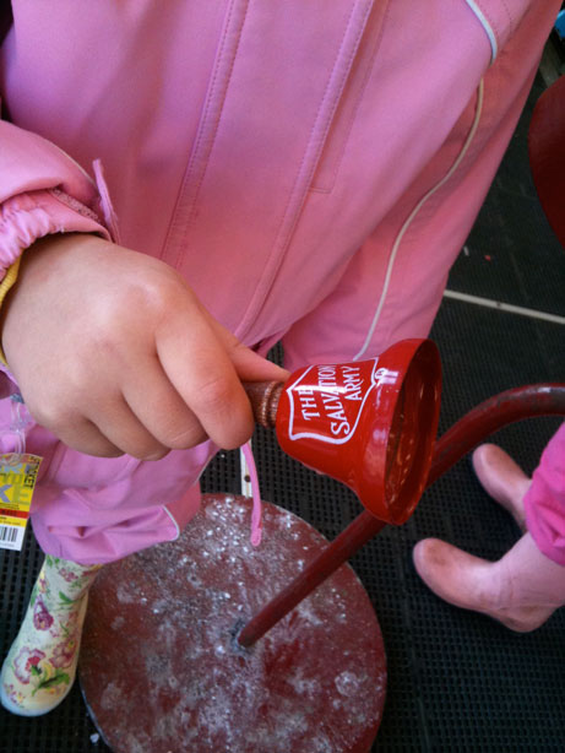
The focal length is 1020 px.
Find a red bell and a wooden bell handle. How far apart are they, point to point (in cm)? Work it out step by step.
Red bell: at (367, 423), depth ≈ 37.2 cm
Wooden bell handle: at (264, 401), depth ≈ 37.6 cm
Offset across the image ≈ 3.8 cm
Depth offset = 37.6 − 37.2 = 0.4 cm
Distance = √(offset across the image² + depth offset²) = √(3.8² + 0.4²) = 3.8 cm
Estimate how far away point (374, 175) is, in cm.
44.5
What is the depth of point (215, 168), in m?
0.42
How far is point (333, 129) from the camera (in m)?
0.43
